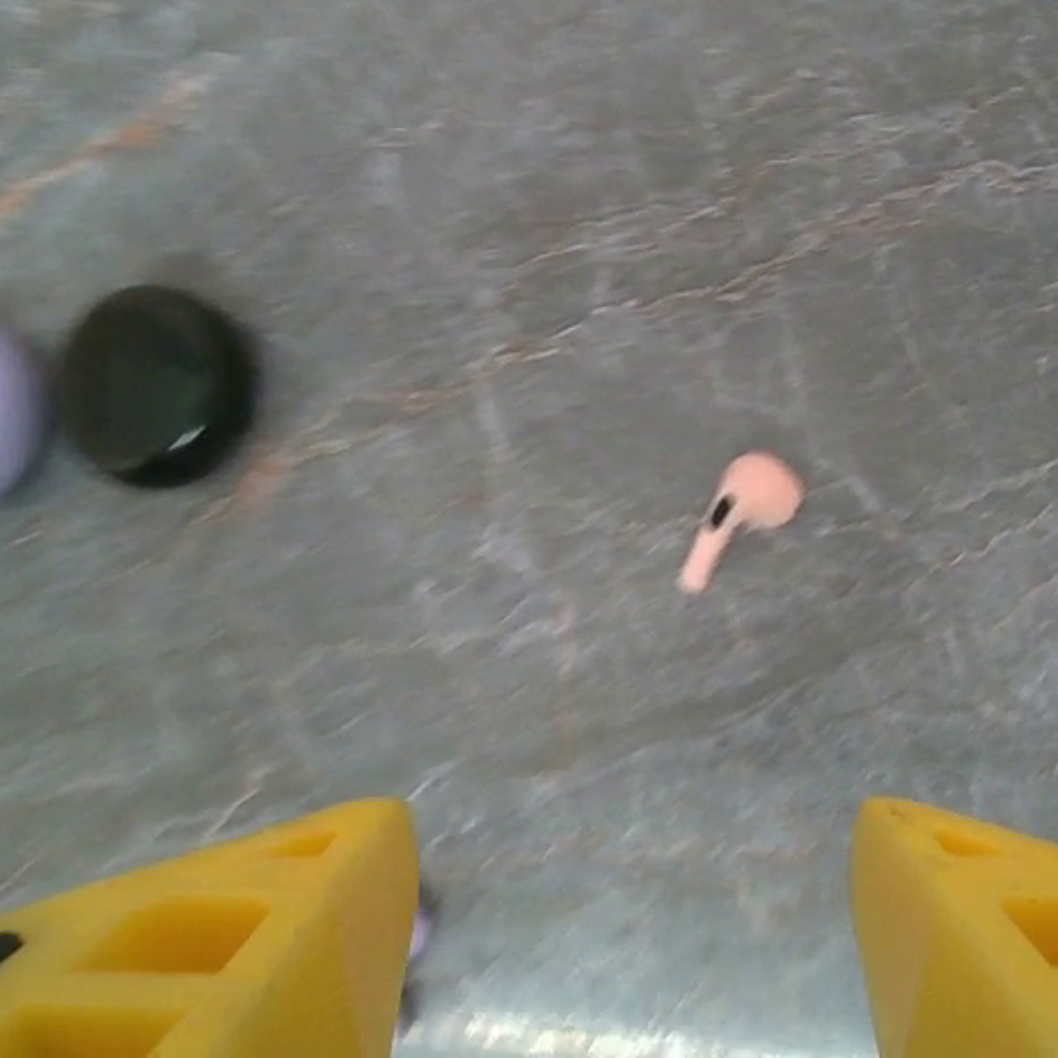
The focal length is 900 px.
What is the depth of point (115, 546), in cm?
22.9
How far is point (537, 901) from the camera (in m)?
0.199
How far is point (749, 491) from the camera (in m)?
0.179
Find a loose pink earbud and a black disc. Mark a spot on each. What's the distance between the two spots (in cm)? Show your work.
Loose pink earbud: at (738, 509), depth ≈ 18.0 cm
Black disc: at (159, 383), depth ≈ 20.5 cm
Offset across the image ≈ 13.3 cm
Depth offset = 20.5 - 18.0 = 2.5 cm
Distance = sqrt(offset across the image^2 + depth offset^2) = sqrt(13.3^2 + 2.5^2) = 13.5 cm
